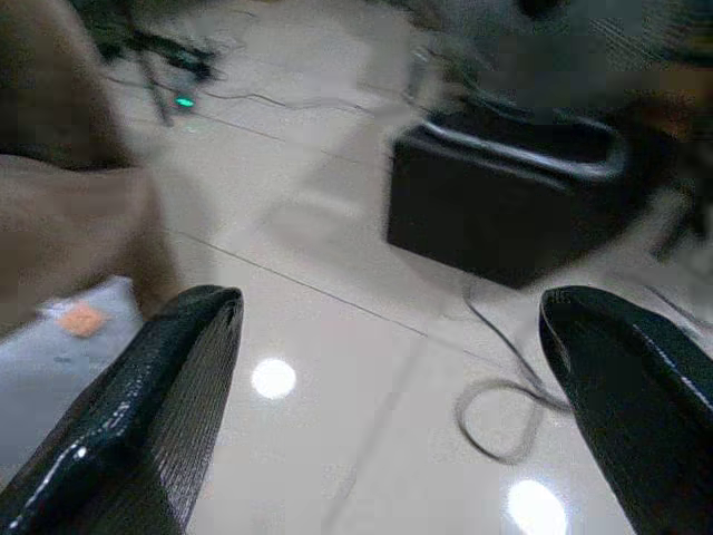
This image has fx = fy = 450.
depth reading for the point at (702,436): 0.06 m.
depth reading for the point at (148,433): 0.06 m.
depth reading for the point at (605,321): 0.08 m.
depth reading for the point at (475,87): 0.95 m.
